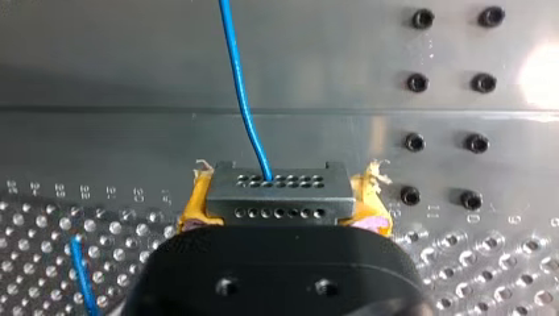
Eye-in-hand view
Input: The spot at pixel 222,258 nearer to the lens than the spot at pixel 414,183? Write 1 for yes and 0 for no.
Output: 1
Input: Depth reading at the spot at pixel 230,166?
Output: 132 millimeters
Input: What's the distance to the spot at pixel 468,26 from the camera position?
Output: 188 millimeters
